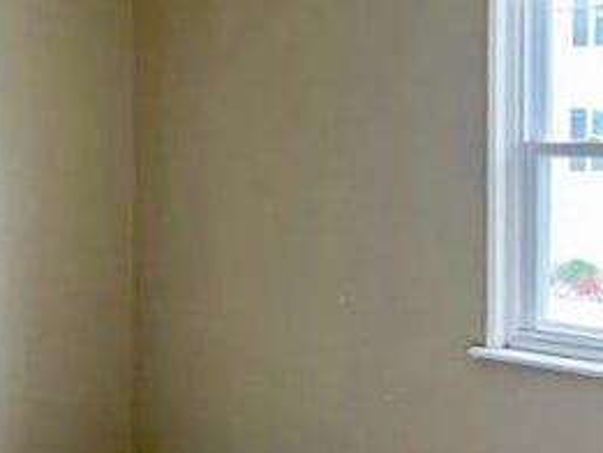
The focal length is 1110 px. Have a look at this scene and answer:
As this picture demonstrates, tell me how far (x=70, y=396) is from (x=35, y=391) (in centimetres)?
17

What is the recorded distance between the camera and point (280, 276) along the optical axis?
395 cm

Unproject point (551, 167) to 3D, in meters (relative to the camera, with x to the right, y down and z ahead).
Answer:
(0.73, -0.18, 3.44)

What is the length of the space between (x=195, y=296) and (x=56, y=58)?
3.40ft

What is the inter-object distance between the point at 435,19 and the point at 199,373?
1.61m

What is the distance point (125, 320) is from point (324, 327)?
3.05 ft

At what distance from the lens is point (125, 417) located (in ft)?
14.6

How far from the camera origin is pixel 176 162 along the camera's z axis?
165 inches

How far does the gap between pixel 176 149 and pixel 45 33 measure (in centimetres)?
67

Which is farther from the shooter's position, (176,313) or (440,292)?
(176,313)

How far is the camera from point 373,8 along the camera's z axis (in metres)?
3.63

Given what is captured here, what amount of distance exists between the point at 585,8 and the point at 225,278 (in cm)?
158

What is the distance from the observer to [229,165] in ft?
13.2

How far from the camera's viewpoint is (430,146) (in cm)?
356

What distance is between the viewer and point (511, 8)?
3.40m

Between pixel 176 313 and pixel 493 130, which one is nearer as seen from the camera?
pixel 493 130

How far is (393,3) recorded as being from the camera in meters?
3.59

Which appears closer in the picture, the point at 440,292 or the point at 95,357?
the point at 440,292

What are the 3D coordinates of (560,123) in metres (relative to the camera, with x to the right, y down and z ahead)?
(0.75, -0.31, 3.41)

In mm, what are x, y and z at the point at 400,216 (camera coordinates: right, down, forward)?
(311, -37, 3652)

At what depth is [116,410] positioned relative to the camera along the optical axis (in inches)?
173
